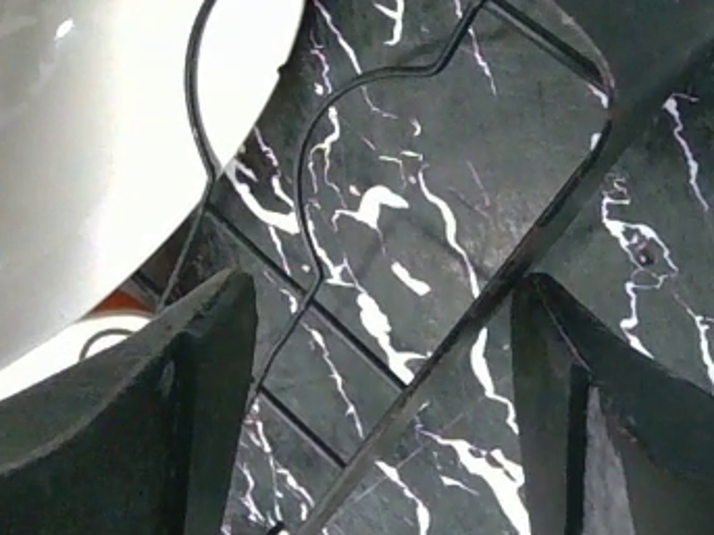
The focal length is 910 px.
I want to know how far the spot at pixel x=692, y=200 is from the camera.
17.1 centimeters

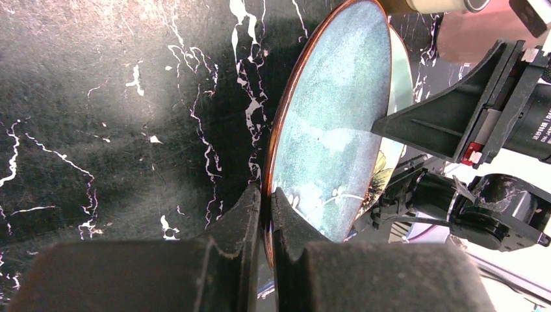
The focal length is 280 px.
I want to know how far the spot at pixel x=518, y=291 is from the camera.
57.0 centimeters

